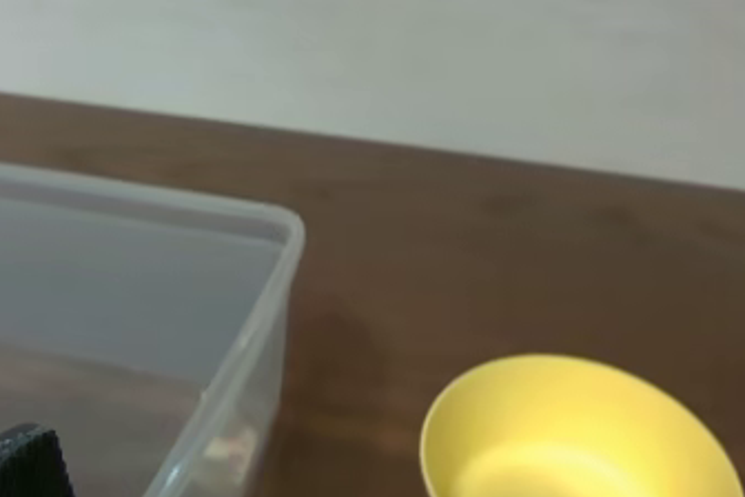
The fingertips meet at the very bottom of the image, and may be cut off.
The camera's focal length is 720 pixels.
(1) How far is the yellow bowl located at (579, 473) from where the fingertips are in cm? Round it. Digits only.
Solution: 25
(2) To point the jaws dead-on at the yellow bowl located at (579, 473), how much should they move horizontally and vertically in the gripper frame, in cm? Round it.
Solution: right by 8, then down by 16
